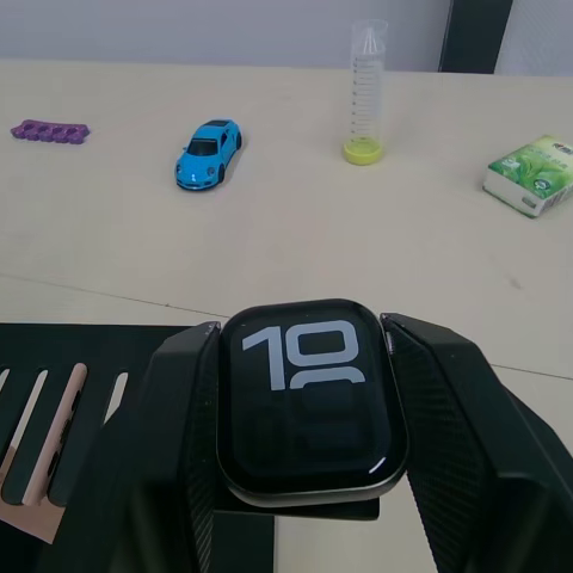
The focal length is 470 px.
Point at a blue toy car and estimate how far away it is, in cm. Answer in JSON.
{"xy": [207, 152], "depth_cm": 44.1}
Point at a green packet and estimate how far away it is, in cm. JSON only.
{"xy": [541, 174], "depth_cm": 36.9}
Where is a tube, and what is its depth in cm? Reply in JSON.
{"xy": [368, 88], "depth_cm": 39.9}
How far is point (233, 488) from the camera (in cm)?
8.1
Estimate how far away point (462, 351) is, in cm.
7.4
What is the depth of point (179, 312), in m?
0.340
